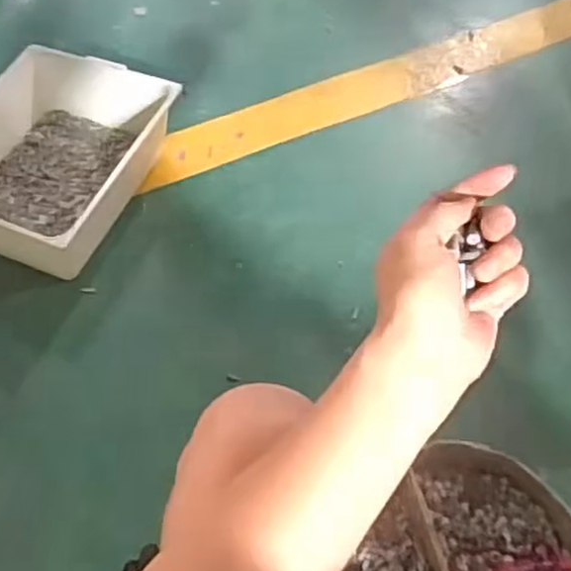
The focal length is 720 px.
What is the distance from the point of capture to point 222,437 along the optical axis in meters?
0.390

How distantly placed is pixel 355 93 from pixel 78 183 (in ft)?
1.613

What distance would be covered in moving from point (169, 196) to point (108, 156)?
131mm

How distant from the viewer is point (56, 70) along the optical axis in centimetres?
113.7

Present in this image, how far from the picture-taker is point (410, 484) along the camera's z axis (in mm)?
772

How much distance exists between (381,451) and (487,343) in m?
0.080

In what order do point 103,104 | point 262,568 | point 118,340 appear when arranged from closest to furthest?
point 262,568, point 118,340, point 103,104

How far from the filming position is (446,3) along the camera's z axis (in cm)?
160.2

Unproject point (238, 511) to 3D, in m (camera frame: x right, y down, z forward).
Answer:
(-0.024, 0.107, 0.339)

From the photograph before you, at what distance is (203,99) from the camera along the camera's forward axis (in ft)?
4.201

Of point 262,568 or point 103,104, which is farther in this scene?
point 103,104

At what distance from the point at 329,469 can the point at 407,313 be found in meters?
0.085

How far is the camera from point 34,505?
0.809m

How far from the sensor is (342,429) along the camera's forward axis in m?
0.355

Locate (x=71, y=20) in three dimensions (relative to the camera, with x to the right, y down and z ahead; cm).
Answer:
(-43.3, -53.4, 138.8)

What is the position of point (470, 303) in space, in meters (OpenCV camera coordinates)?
(0.092, 0.009, 0.396)

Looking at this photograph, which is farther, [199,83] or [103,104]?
[199,83]

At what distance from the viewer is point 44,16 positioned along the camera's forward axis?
1.394 meters

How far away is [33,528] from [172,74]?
84.5 centimetres

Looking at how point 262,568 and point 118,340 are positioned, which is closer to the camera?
point 262,568

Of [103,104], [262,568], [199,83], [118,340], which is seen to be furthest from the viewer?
[199,83]

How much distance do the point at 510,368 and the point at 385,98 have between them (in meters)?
0.526

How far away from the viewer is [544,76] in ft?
4.323
